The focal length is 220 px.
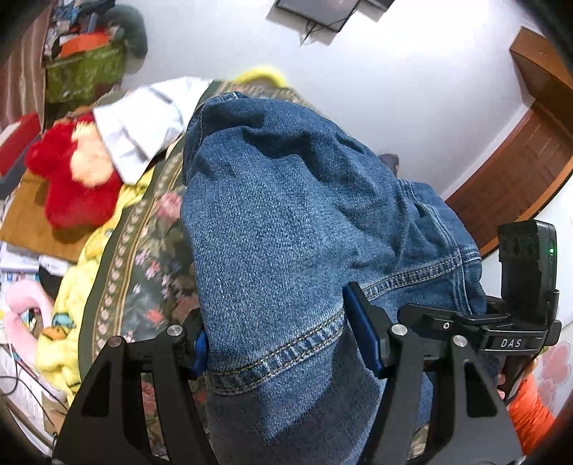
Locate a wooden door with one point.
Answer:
[519,172]

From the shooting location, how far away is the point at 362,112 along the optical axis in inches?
53.57

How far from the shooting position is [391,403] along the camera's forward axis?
40 mm

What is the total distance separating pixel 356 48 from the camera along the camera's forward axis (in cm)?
97.0

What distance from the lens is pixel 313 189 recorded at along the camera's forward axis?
11.3 centimetres

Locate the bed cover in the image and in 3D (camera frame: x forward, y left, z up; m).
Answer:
(143, 268), at (0.237, 0.186, -0.050)

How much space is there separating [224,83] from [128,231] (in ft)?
1.936

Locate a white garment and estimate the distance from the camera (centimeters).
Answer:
(143, 122), 38.0 centimeters

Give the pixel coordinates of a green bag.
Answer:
(83, 71)

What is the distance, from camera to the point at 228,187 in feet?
0.320

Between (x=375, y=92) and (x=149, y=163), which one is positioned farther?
(x=375, y=92)

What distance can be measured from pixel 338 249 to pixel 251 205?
46mm

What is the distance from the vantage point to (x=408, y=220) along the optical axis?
0.477 feet

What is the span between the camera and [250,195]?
0.096 m

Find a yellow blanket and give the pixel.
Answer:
(71, 285)

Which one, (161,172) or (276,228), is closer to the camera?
(276,228)

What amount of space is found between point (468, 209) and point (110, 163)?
8.412ft

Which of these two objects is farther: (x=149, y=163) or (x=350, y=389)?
(x=149, y=163)

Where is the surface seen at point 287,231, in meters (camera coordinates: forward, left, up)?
(0.092, 0.000, 0.000)

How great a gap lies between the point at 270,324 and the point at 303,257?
1.20 inches

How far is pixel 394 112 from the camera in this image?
1327mm

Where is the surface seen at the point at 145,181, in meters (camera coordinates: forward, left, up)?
(0.357, 0.278, 0.094)

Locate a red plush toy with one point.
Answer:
(71,179)
